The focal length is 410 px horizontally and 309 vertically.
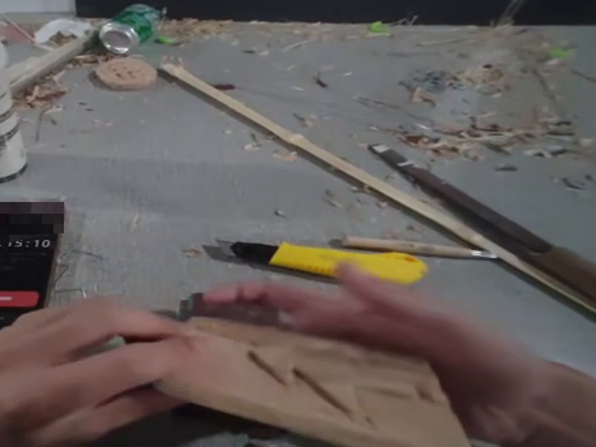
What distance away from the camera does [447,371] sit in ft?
0.804

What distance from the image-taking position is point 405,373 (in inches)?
8.97

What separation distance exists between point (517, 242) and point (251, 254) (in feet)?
0.771

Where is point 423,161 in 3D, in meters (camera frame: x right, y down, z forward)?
(0.127, -0.092, 0.541)

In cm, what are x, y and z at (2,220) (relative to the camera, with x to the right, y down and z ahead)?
(-26.4, -0.1, 31.9)

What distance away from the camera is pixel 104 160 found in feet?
1.339

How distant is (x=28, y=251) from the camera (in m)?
0.296

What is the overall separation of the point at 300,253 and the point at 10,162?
0.291m

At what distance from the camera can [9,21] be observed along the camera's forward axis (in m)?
0.568

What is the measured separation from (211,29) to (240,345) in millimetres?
716

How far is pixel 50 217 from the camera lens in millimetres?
336

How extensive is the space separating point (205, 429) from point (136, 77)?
0.530 m

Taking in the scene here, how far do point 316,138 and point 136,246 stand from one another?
283 mm

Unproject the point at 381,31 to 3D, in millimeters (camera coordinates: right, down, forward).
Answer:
(134, -437, 795)

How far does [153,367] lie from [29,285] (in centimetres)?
18.2

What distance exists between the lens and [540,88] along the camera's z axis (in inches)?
28.56

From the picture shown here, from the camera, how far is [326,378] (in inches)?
8.14

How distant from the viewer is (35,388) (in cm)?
14.1
